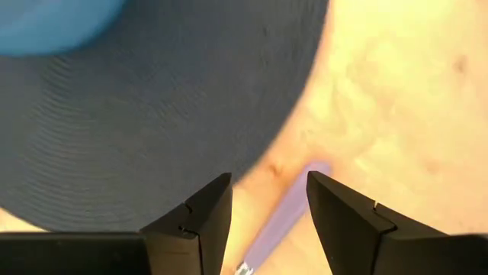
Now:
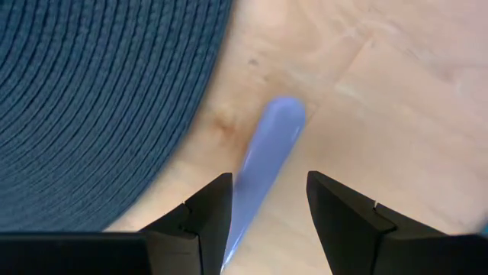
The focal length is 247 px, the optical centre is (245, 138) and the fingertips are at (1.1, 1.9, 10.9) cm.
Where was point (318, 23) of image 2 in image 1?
[347, 119]
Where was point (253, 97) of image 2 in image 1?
[298, 156]
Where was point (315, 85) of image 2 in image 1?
[340, 158]
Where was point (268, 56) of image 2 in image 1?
[313, 132]
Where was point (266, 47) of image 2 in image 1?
[313, 127]
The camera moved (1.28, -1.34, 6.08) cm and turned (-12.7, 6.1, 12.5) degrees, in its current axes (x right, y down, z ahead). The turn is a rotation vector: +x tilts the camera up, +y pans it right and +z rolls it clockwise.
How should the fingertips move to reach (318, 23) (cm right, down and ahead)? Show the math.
Match in image 1: (347, 119)
Lens distortion: small
Corrected for the turn = (347, 119) rotated by (12.7, -6.1, -12.5) degrees = (309, 45)
Disparity in y = 45 - 23 = 22 px
Pixels from centre = 45 - 138 = -93 px
Depth = (focal length · move down - pixels from centre · move ahead) / disparity = (247 · (-1.34) - (-93) · 6.08) / 22 = (-330.98 - (-565.44)) / 22 = 234.46 / 22 = 10.7 cm
Right of the camera = (x - centre x) · depth / focal length = (318 - 245) · 10.7 / 247 = 3.2 cm
Down from the camera = (y - centre y) · depth / focal length = (23 - 138) · 10.7 / 247 = -5.0 cm
Offset = (right, down, depth) - fingertips = (3.2, -5.0, 10.7) - (1.1, 1.9, 10.9) = (2.1, -6.9, -0.2) cm
Is that point where the fingertips would close? no
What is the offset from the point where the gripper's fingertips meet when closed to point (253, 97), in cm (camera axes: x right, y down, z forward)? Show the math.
Match in image 1: (298, 156)
Lens distortion: small
Corrected for the turn = (298, 156) rotated by (12.7, -6.1, -12.5) degrees = (268, 92)
Disparity in x = 268 - 253 = 15 px
Pixels from centre = 268 - 245 = 23 px
Depth = (focal length · move right - pixels from centre · move ahead) / disparity = (247 · 1.28 - 23 · 6.08) / 15 = (316.16 - 139.84) / 15 = 176.32 / 15 = 11.8 cm
Right of the camera = (x - centre x) · depth / focal length = (253 - 245) · 11.8 / 247 = 0.4 cm
Down from the camera = (y - centre y) · depth / focal length = (97 - 138) · 11.8 / 247 = -2.0 cm
Offset = (right, down, depth) - fingertips = (0.4, -2.0, 11.8) - (1.1, 1.9, 10.9) = (-0.7, -3.9, 0.9) cm
Is that point where the fingertips would close? no
